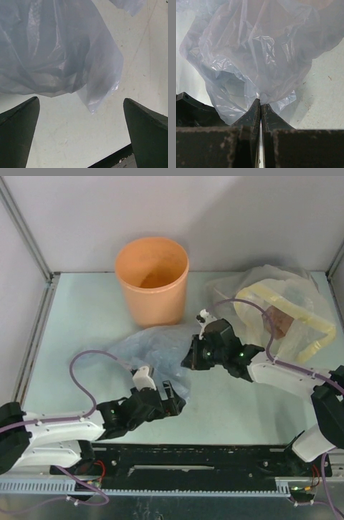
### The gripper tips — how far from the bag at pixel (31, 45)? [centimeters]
7.7 cm

